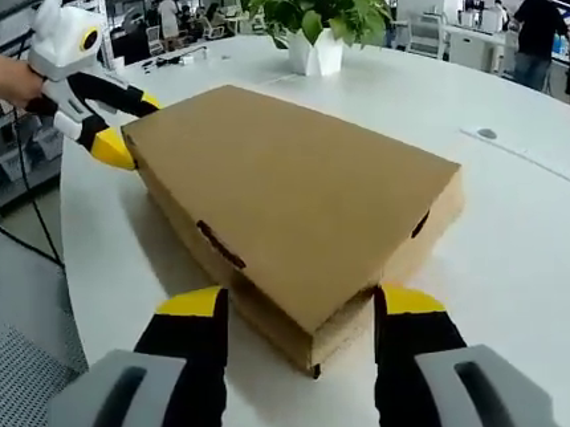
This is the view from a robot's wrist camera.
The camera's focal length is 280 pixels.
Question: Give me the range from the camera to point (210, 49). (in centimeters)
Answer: Estimated at 119.7 cm.

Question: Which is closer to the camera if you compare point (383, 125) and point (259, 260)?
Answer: Closer: point (259, 260)

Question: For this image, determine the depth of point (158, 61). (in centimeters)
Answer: Around 101.7 cm.

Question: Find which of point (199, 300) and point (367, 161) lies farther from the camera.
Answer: Farther: point (367, 161)

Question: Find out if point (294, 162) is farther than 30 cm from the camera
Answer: No.

